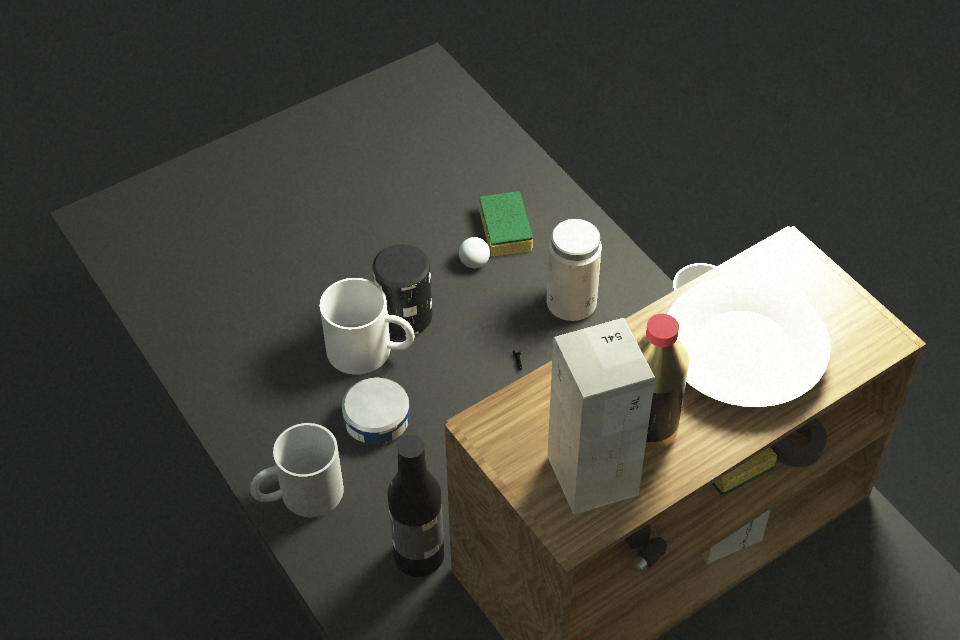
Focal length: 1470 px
The depth at the ball located at (474, 252) is 2.01 m.
The depth at the sponge located at (505, 224) is 2.05 m.
The depth at the mug located at (358, 311) is 1.96 m.
The depth at the plate located at (751, 341) is 1.57 m.
The depth at the spot at (630, 322) is 1.59 m.
The depth at the spot at (602, 408) is 1.31 m.
The distance from the camera to the spot at (473, 242) is 2.01 m.
